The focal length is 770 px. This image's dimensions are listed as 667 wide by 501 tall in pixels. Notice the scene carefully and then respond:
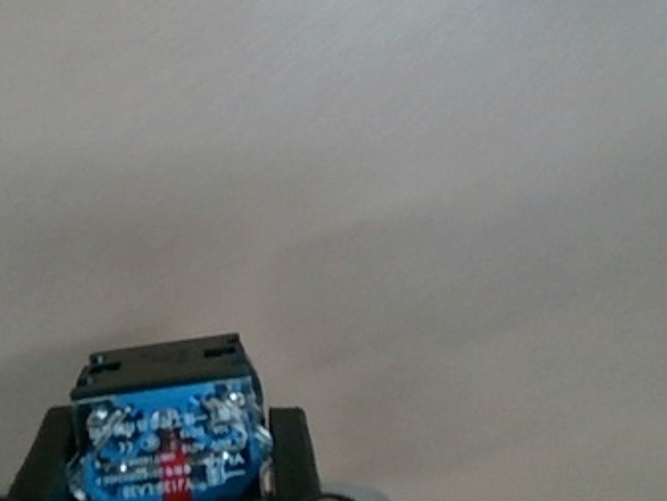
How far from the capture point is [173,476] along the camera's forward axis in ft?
0.45

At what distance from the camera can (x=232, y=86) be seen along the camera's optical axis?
21.9 centimetres

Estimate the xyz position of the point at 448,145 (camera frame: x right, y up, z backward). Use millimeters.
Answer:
(33, 31, -232)

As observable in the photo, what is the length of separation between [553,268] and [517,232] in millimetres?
16

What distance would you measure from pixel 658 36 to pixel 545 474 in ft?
0.45

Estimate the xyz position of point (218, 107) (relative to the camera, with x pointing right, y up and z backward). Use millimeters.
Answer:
(-34, 42, -220)

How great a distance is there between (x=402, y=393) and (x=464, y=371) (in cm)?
2.0

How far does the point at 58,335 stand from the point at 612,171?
6.84 inches

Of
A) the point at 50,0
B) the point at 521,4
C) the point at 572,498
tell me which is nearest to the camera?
the point at 50,0

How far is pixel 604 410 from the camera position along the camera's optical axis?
257 millimetres

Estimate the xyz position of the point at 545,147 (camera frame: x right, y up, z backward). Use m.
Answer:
(0.062, 0.031, -0.236)

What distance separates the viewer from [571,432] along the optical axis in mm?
257

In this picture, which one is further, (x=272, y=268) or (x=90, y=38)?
(x=272, y=268)

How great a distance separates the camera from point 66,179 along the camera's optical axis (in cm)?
21.7

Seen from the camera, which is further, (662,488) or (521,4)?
(662,488)

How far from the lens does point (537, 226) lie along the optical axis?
241 millimetres

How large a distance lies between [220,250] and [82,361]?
0.05m

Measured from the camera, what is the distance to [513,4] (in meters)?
0.23

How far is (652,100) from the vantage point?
23.8 centimetres

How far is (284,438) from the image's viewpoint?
147mm

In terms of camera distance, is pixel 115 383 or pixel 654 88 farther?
pixel 654 88

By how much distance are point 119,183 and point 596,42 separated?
0.15m

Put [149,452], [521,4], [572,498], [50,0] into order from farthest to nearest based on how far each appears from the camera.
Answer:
1. [572,498]
2. [521,4]
3. [50,0]
4. [149,452]
